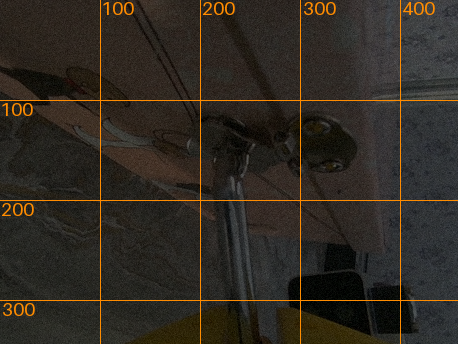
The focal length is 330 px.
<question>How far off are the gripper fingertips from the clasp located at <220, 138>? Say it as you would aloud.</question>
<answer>six centimetres</answer>
